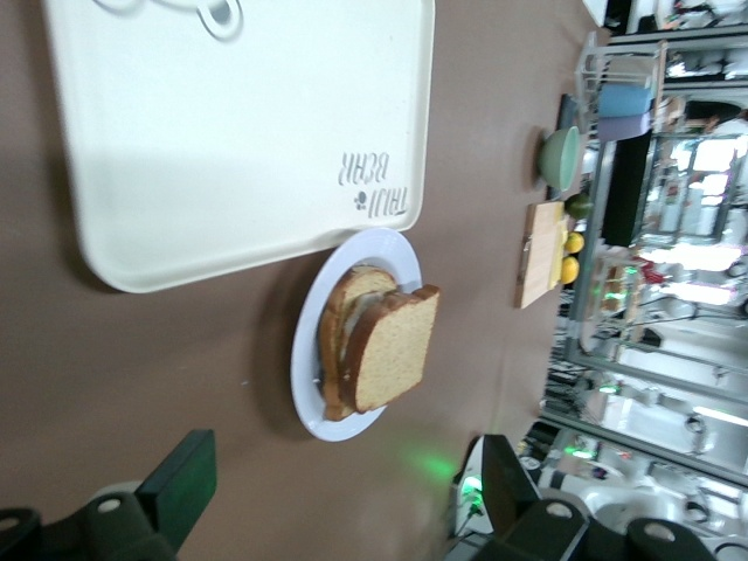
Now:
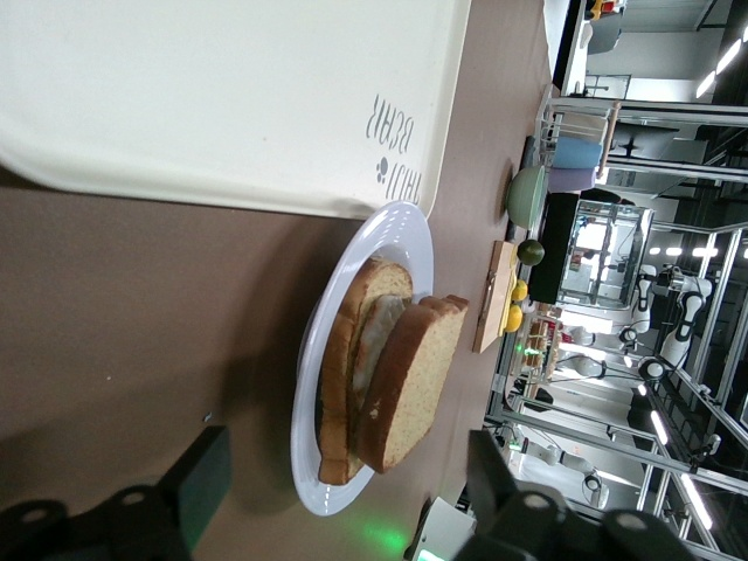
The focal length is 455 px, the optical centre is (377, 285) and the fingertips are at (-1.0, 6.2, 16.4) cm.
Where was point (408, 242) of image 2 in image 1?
[384, 252]
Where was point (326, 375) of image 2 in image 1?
[323, 352]
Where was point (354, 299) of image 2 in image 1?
[336, 302]
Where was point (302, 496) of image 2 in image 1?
[310, 429]
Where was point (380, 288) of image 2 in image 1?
[359, 290]
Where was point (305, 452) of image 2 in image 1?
[308, 403]
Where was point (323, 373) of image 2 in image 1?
[321, 351]
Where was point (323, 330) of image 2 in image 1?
[308, 328]
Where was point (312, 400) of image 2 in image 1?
[308, 370]
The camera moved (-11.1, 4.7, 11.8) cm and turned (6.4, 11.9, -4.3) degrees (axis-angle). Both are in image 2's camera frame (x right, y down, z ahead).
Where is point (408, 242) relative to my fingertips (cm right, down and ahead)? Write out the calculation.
Match in image 1: (384, 252)
Lens distortion: small
Without the rotation = (384, 252) rotated by (-6.4, -11.9, 4.3) degrees = (289, 300)
Shift in x = 289 − 408 = -119 px
Pixels from centre = 289 − 377 = -88 px
Depth = (focal length × move right − pixels from centre × move ahead) / shift = (455 × (-11.1) − (-88) × 11.8) / (-119) = (-5050.5 − (-1038.4)) / (-119) = -4012.1 / (-119) = 33.7 cm
Right of the camera = (x − centre x) × depth / focal length = (408 − 377) × 33.7 / 455 = 2.3 cm
Down from the camera = (y − centre y) × depth / focal length = (242 − 285) × 33.7 / 455 = -3.2 cm
From the fingertips = (right, down, depth) − fingertips = (2.3, -3.2, 33.7) − (-1.0, 6.2, 16.4) = (3.3, -9.4, 17.3) cm
Between the fingers? no
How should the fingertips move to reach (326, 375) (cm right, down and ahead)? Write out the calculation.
Match in image 1: (323, 352)
Lens distortion: small
Without the rotation = (323, 352) rotated by (-6.4, -11.9, 4.3) degrees = (213, 402)
Shift in x = 213 − 326 = -113 px
Pixels from centre = 213 − 377 = -164 px
Depth = (focal length × move right − pixels from centre × move ahead) / shift = (455 × (-11.1) − (-164) × 11.8) / (-113) = (-5050.5 − (-1935.2)) / (-113) = -3115.3 / (-113) = 27.6 cm
Right of the camera = (x − centre x) × depth / focal length = (326 − 377) × 27.6 / 455 = -3.1 cm
Down from the camera = (y − centre y) × depth / focal length = (375 − 285) × 27.6 / 455 = 5.5 cm
From the fingertips = (right, down, depth) − fingertips = (-3.1, 5.5, 27.6) − (-1.0, 6.2, 16.4) = (-2.1, -0.7, 11.2) cm
Between the fingers? no
